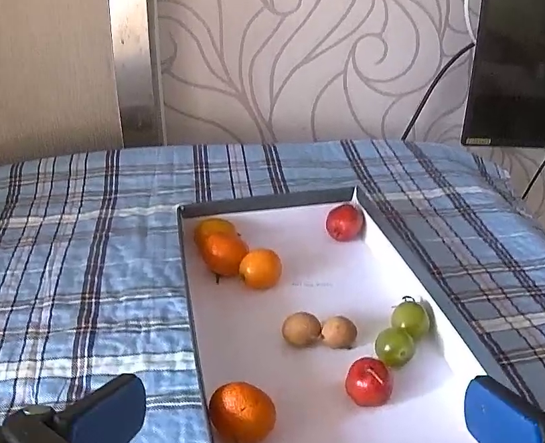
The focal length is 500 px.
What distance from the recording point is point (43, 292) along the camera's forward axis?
0.405m

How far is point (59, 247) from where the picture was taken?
0.467 m

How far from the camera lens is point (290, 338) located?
336 millimetres

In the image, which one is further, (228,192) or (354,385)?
(228,192)

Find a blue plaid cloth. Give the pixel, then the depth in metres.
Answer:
(6,312), 0.384 metres

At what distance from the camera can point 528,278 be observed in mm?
420

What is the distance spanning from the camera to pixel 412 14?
2.281 ft

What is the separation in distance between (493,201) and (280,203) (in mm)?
254

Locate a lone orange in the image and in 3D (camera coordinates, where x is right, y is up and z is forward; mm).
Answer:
[242,413], at (-17, -102, 254)

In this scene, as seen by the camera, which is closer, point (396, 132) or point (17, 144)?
point (17, 144)

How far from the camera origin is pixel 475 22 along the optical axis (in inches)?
27.83

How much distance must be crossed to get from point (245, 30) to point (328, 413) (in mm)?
563

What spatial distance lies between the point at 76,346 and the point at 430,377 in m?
0.259

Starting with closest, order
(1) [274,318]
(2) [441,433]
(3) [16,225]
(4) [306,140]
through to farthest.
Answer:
(2) [441,433] → (1) [274,318] → (3) [16,225] → (4) [306,140]

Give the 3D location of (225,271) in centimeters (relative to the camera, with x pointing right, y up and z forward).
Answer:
(-3.8, -4.0, 40.6)

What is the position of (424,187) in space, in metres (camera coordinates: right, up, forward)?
(0.174, 0.042, 0.560)

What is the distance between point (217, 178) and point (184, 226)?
139 mm

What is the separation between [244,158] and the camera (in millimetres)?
605

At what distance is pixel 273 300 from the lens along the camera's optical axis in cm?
39.3
